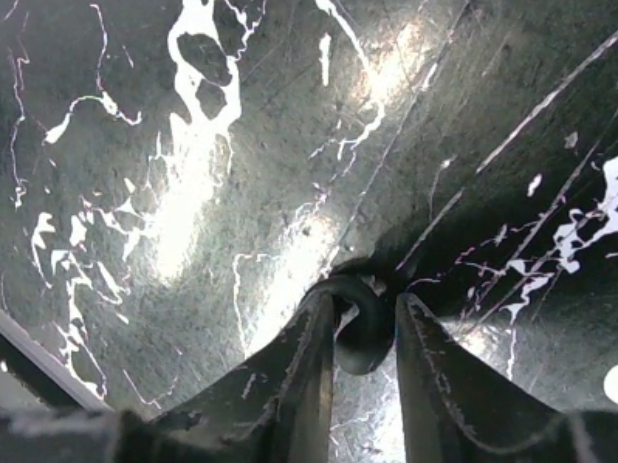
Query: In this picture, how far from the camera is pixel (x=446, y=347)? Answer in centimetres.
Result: Pixel (x=446, y=347) sits about 10.0 centimetres away.
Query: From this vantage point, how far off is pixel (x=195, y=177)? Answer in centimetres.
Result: 17.3 centimetres or so.
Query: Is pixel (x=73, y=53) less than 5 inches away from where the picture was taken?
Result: nope
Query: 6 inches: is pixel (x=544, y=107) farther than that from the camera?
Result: nope
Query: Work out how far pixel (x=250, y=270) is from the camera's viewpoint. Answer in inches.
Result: It's 7.0 inches away.
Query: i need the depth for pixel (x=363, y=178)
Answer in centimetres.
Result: Looks like 14.0 centimetres.
